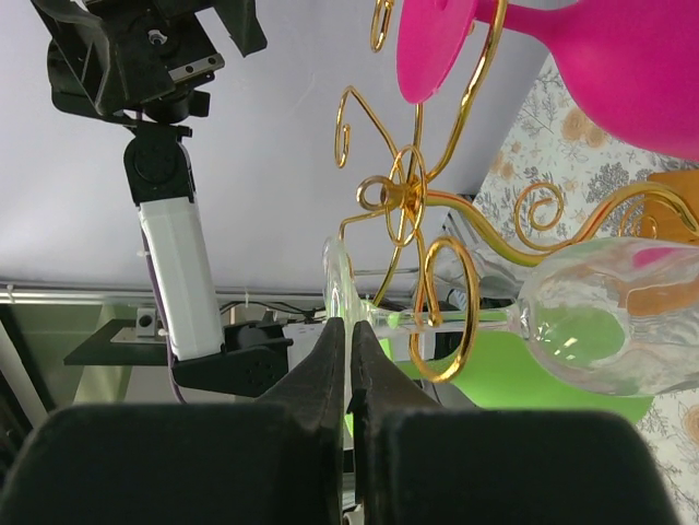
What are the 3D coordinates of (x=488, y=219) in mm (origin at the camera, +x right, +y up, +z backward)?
(228, 81, -718)

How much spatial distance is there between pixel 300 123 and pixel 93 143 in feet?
1.02

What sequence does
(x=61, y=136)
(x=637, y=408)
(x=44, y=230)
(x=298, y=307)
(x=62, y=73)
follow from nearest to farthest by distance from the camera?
(x=637, y=408) → (x=62, y=73) → (x=61, y=136) → (x=44, y=230) → (x=298, y=307)

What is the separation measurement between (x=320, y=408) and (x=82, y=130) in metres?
0.71

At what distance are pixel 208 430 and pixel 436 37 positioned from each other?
0.17 meters

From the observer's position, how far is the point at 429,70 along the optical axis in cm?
16.0

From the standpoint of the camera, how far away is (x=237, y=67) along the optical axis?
1.942 ft

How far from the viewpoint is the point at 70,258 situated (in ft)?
2.56

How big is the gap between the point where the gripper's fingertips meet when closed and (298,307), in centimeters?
80.3

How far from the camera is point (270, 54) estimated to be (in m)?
0.59

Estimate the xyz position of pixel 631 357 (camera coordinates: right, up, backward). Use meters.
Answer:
(0.105, -0.034, -0.160)

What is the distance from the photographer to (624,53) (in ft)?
0.54

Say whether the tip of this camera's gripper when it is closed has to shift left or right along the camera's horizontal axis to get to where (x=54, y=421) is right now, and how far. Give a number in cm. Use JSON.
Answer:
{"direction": "left", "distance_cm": 2.3}

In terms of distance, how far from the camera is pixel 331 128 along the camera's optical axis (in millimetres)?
682

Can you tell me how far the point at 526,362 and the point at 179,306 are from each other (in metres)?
0.36

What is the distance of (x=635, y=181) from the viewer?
456 millimetres

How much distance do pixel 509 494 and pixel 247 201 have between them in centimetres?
76.4

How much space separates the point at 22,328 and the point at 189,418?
3556 mm

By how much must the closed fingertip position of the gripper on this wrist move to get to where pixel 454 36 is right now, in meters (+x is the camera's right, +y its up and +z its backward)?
(0.035, 0.096, 0.006)

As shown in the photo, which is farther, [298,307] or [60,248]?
[298,307]

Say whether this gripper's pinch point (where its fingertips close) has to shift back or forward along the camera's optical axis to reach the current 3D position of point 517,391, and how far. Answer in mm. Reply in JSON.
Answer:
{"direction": "forward", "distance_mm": 94}

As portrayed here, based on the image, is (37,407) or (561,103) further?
(37,407)

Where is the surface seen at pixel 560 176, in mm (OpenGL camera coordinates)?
(275, 120, -564)

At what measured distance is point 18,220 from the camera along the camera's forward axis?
70.5 cm

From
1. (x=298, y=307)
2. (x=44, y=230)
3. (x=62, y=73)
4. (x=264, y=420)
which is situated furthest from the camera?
(x=298, y=307)

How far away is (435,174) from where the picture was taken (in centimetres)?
22.2

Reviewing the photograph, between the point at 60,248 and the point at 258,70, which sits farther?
the point at 60,248
